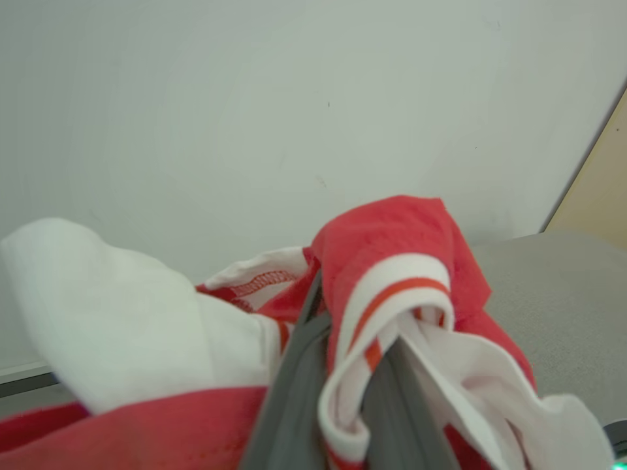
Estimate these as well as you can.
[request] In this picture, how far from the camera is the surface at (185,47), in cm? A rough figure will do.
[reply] 49 cm from the camera.
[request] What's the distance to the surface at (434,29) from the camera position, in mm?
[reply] That's 683 mm.
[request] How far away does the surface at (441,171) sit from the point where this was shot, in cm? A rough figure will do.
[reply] Somewhere near 93 cm.
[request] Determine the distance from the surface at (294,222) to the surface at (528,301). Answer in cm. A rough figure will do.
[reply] I'd say 52 cm.
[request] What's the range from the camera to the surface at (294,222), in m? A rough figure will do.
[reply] That's 0.75 m.
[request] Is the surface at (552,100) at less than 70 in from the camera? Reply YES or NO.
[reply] YES
